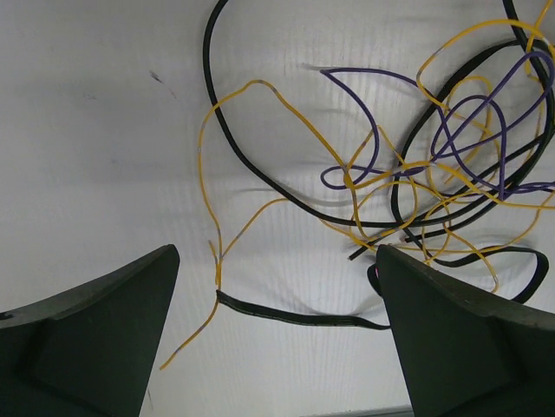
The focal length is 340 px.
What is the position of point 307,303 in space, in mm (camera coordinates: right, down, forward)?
(28, 59, 239)

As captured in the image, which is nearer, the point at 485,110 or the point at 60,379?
the point at 60,379

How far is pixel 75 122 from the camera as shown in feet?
0.59

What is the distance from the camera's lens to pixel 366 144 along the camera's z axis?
192mm

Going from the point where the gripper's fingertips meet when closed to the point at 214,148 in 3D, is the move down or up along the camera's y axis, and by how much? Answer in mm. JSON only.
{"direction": "up", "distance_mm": 56}

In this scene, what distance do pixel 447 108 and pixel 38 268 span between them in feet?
0.86

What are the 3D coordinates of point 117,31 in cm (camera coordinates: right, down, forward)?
(-7.1, -9.0, 16.2)

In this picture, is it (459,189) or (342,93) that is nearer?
(342,93)

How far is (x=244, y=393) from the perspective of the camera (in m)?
0.28

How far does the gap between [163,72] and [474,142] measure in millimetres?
178

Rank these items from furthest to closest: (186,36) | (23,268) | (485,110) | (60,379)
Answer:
1. (23,268)
2. (485,110)
3. (186,36)
4. (60,379)

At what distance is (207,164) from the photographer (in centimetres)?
19.2

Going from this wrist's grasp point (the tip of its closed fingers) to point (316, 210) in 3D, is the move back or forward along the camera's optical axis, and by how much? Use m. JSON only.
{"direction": "forward", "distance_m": 0.056}

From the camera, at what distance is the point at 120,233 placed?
20.7cm

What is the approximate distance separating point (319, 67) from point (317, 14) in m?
0.02

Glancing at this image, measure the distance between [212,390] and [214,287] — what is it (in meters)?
0.10

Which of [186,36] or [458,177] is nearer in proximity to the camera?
[186,36]

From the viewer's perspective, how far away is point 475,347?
2.90 inches

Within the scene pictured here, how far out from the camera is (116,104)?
0.18 meters

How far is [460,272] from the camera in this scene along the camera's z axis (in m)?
0.23

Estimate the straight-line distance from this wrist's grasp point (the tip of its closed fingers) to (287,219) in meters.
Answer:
0.06

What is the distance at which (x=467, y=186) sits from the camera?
0.20 metres

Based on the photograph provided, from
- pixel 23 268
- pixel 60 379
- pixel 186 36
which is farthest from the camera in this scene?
pixel 23 268

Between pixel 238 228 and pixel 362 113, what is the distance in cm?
9.8

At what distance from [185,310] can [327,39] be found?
0.19 metres

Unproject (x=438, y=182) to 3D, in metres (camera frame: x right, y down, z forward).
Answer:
(0.105, -0.022, 0.205)

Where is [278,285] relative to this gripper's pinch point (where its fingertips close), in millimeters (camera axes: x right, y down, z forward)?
(9, 27, 81)
